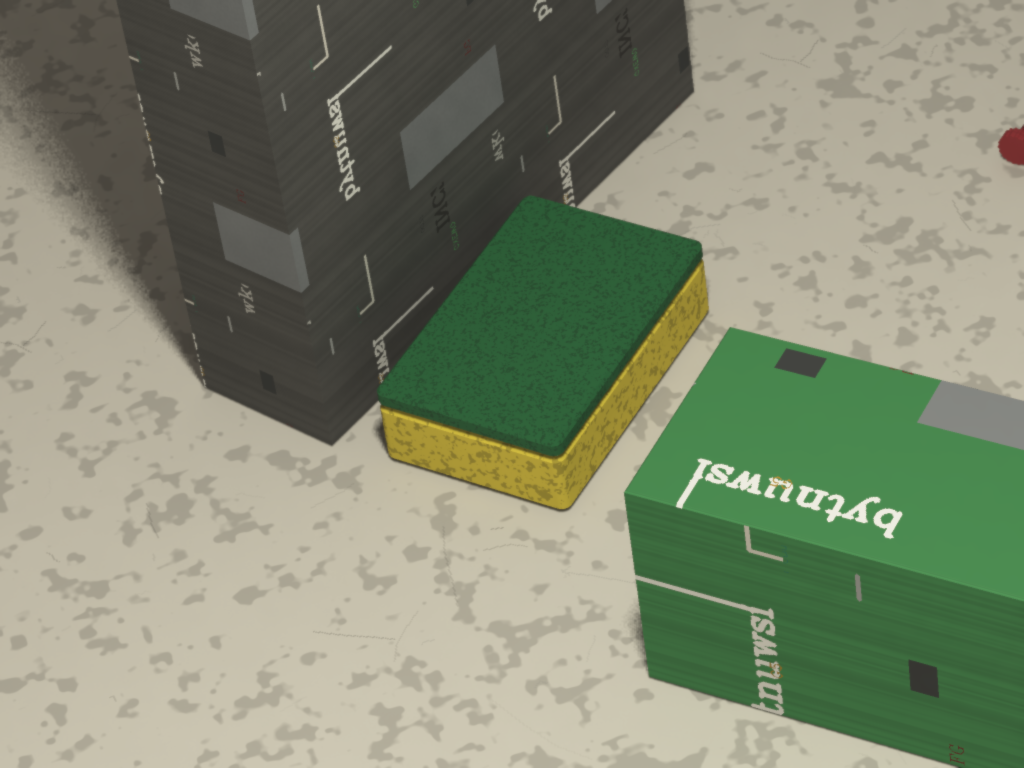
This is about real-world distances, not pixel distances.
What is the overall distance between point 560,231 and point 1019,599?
0.839 ft

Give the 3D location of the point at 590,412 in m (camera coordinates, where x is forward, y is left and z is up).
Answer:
(1.261, -0.024, -0.009)

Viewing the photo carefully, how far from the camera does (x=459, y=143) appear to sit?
129.6cm

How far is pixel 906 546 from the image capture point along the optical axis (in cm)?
113.3

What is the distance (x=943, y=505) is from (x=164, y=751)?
242mm

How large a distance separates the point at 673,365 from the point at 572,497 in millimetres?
67

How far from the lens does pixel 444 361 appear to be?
4.194ft

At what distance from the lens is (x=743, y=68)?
1.409 meters

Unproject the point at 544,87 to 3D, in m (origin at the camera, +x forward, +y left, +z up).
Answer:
(1.325, -0.010, 0.094)

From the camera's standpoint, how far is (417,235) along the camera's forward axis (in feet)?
4.251

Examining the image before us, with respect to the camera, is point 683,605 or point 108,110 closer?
point 683,605

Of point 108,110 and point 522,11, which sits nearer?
point 522,11

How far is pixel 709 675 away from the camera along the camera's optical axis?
120.0 cm

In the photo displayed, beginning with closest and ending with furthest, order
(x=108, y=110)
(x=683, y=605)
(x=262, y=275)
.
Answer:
(x=683, y=605) < (x=262, y=275) < (x=108, y=110)

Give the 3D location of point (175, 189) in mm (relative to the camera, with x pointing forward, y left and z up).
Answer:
(1263, 101, 59)

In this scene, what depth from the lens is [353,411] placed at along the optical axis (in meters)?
1.302

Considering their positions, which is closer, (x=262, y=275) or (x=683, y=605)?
(x=683, y=605)

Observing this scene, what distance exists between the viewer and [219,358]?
1308mm

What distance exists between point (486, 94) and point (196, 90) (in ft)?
0.375

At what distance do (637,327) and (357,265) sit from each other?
0.087 metres

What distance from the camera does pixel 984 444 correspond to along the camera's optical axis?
1158 millimetres

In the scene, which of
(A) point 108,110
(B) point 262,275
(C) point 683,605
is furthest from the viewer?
(A) point 108,110

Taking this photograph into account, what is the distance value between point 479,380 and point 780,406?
0.126 metres
